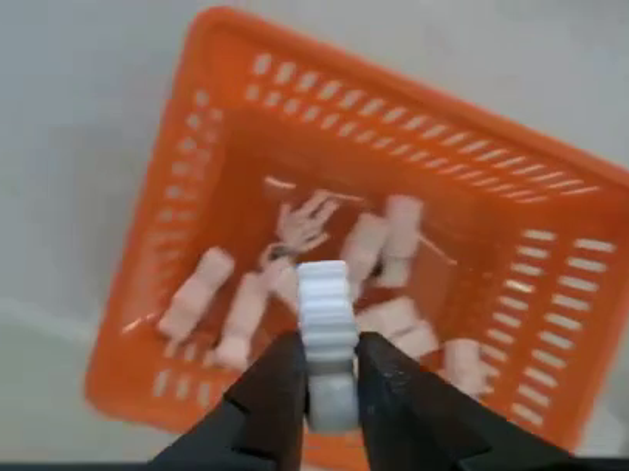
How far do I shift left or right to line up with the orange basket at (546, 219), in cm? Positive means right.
8.5
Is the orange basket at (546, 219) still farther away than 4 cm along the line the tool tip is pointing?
Yes.
